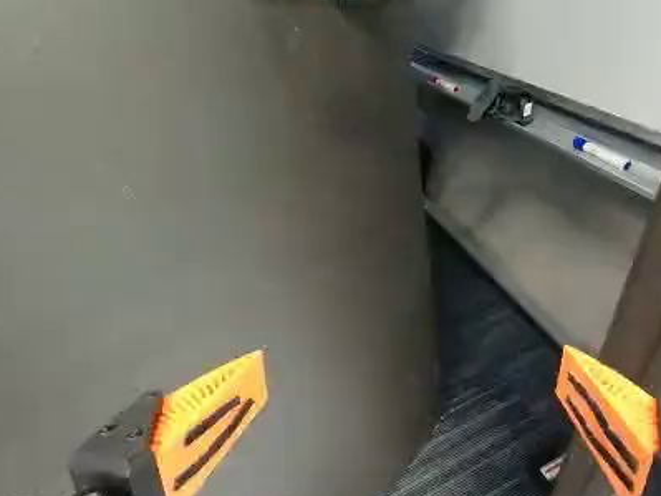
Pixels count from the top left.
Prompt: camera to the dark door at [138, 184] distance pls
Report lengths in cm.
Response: 32.2

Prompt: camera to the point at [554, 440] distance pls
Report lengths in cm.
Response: 88.5

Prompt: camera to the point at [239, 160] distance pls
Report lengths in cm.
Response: 36.8

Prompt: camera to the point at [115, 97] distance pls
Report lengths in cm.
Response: 29.2

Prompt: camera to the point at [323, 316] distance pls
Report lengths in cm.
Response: 52.8

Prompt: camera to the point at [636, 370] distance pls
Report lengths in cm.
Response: 32.6

